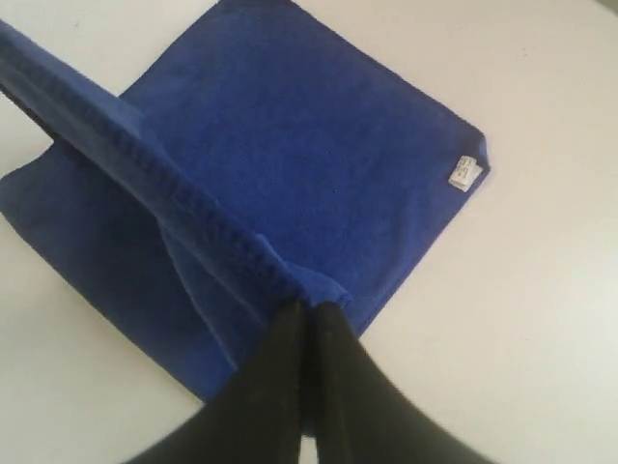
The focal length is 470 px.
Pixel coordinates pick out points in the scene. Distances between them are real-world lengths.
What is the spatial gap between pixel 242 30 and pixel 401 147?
17.6cm

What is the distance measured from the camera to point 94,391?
1.122 feet

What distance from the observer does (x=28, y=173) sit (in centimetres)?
39.0

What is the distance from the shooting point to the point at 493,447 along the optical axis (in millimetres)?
340

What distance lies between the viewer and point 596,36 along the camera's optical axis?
0.448m

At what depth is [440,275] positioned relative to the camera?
37.7 centimetres

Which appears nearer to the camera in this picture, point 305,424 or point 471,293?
point 305,424

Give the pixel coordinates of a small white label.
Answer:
[464, 172]

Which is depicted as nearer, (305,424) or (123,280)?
(305,424)

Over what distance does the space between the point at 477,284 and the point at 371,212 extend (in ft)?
0.329

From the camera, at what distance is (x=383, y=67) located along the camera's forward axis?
1.412ft

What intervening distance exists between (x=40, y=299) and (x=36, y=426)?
0.293ft

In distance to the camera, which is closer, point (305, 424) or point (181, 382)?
point (305, 424)

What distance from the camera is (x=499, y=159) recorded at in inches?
16.09

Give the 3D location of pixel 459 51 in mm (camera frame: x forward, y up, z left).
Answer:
(439, 147, -139)

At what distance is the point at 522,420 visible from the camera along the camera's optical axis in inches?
13.65

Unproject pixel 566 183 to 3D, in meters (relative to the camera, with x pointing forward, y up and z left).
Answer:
(0.404, 0.025, -0.217)

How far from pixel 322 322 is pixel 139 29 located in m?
0.417
